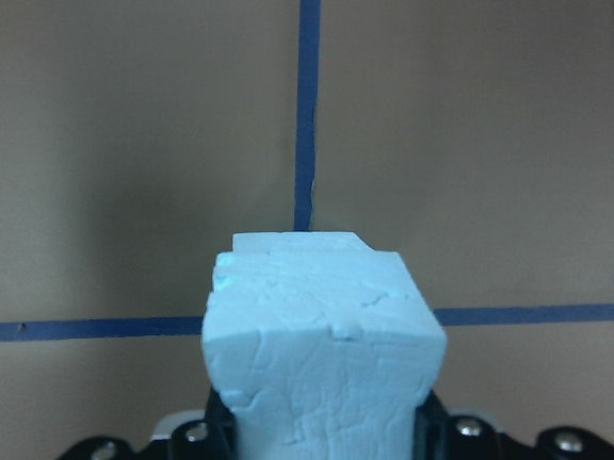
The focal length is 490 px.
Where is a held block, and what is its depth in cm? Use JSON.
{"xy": [321, 344], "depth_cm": 12.6}
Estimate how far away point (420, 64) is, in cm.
24.1
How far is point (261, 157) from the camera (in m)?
0.242
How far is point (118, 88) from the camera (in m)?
0.232
